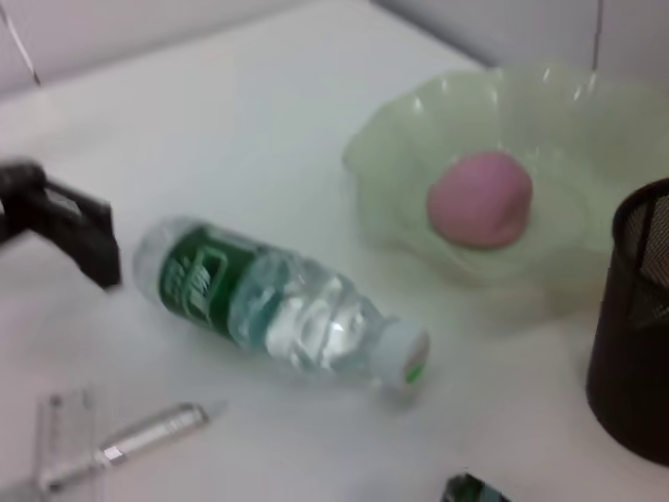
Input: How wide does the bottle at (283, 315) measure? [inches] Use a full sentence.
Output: To fit around the bottle at (283, 315), the fingers should spread 2.2 inches.
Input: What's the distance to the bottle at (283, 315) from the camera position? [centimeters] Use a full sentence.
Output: The bottle at (283, 315) appears at a camera distance of 32.1 centimeters.
